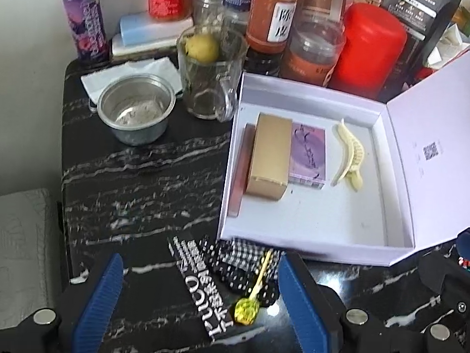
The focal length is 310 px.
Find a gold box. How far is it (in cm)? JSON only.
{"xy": [269, 172], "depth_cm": 33.2}
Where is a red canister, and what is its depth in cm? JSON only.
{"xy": [374, 33], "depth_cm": 33.7}
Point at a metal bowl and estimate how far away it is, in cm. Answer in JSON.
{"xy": [136, 104], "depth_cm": 42.2}
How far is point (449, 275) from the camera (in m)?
0.100
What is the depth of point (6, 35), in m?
0.419
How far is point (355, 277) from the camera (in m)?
0.311
